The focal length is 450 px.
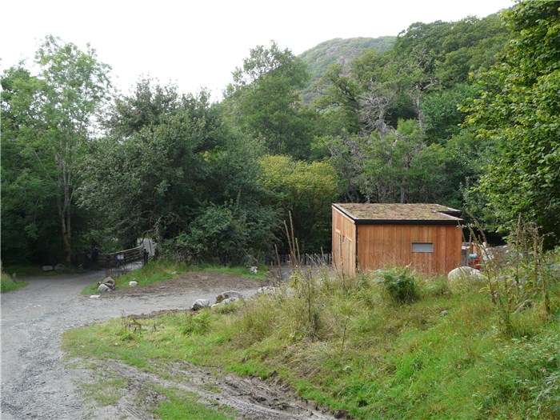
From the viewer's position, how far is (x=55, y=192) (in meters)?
21.8

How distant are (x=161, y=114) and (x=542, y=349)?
18.7m

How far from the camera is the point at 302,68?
4319cm

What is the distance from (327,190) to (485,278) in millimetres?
19421

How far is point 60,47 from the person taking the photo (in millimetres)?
23250

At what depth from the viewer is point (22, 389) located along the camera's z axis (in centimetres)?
636

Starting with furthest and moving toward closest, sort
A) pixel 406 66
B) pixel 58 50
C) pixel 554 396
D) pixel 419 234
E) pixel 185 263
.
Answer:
pixel 406 66
pixel 58 50
pixel 185 263
pixel 419 234
pixel 554 396

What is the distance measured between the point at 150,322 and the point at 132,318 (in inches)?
23.4

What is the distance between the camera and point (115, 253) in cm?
2453

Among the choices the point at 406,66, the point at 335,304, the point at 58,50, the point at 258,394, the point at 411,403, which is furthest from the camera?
the point at 406,66

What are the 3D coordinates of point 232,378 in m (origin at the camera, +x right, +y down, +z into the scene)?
(-0.72, 2.55, 6.86)

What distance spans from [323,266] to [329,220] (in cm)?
1832

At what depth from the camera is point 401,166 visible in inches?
992

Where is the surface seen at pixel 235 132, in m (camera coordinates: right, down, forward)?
(-2.13, -3.73, 21.72)

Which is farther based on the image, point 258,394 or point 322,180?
point 322,180

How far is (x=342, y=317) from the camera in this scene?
24.2 ft

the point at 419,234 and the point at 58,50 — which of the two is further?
the point at 58,50

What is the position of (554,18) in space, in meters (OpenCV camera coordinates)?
(4.71, -3.30, 7.76)

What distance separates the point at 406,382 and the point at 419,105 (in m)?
30.8

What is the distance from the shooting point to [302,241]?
25.8 meters

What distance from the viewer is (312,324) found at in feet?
23.9

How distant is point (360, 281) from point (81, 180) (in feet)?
62.8

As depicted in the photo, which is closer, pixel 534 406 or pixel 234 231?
pixel 534 406
